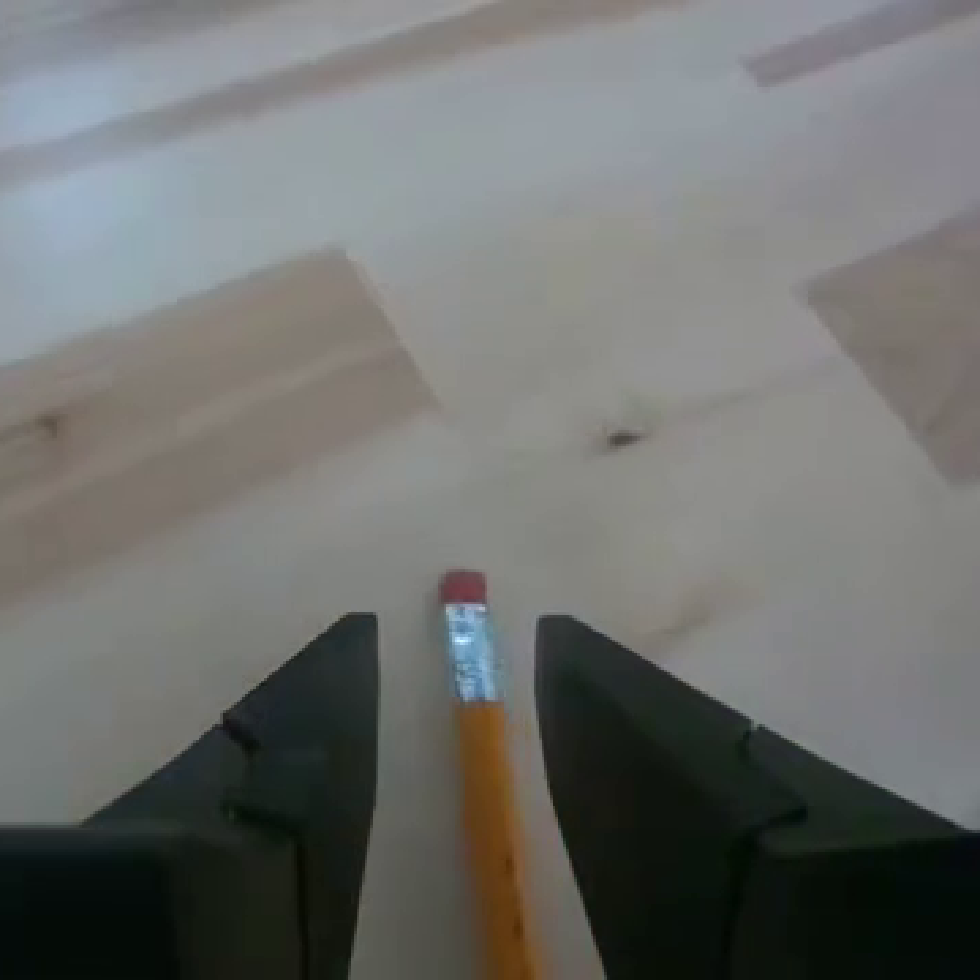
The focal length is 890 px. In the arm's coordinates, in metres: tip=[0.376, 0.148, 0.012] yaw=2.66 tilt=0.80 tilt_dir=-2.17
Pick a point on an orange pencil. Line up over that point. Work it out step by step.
Orange pencil: pixel (491, 804)
Where the gripper would land: (430, 688)
Error right in the image ≈ 0.007 m
Error up in the image ≈ -0.016 m
Image right, in the arm's axes = (cos(yaw), sin(yaw)) = (cos(2.66), sin(2.66)) = (-0.886, 0.463)
Image up, in the arm's axes = (-sin(yaw), cos(yaw)) = (-0.463, -0.886)
Move = error right · image right + error up · image up = 0.007 · (-0.886, 0.463) + (-0.016) · (-0.463, -0.886) = (0.001, 0.017) m
Target = tip + move = (0.376, 0.148) + (0.001, 0.017) = (0.377, 0.165) m
Length of the move = √(0.001² + 0.017²) = 0.017 m
Lined up already (within 0.02 m)? 0.017 < 0.02, so yes
